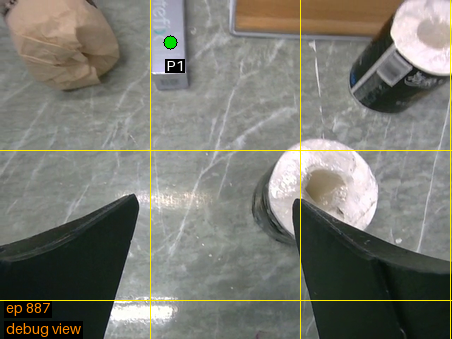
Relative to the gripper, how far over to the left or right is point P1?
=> Left: 6.7 cm
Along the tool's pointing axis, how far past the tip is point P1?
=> 26.9 cm
